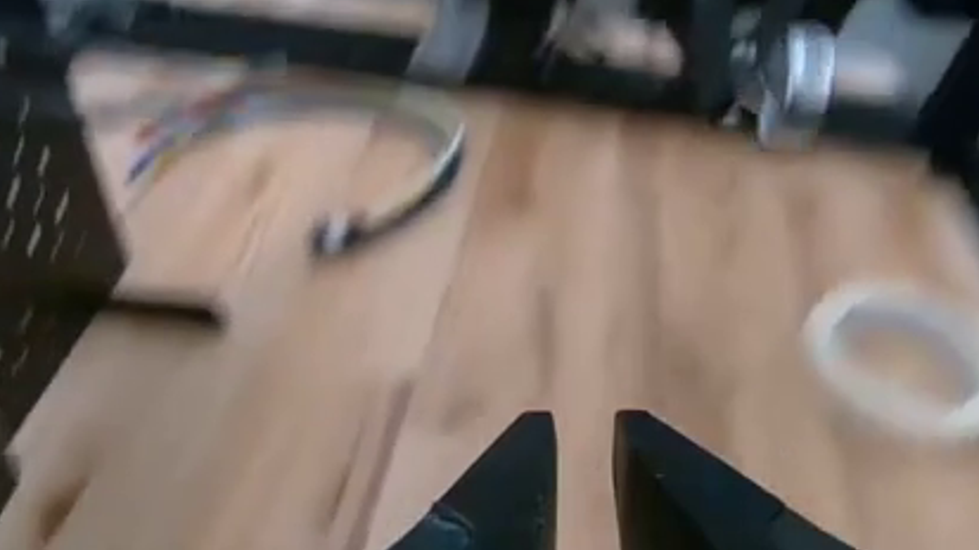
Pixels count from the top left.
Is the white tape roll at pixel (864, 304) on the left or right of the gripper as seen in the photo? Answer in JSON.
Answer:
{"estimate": "right"}
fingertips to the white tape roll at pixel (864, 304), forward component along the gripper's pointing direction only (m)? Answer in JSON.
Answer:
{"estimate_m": 0.352}
